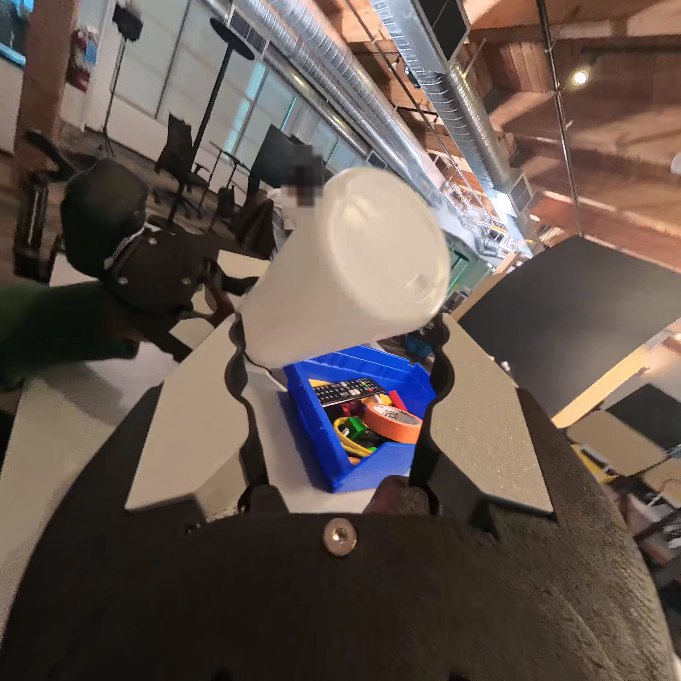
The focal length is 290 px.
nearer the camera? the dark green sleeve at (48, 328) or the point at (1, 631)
The point at (1, 631)
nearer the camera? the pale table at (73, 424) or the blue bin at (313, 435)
The pale table
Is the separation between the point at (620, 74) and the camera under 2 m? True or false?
False
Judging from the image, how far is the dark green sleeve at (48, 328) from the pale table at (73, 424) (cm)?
~8.9 cm
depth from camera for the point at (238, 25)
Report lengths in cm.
~418.8 cm
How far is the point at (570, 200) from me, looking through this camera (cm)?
~438.2 cm
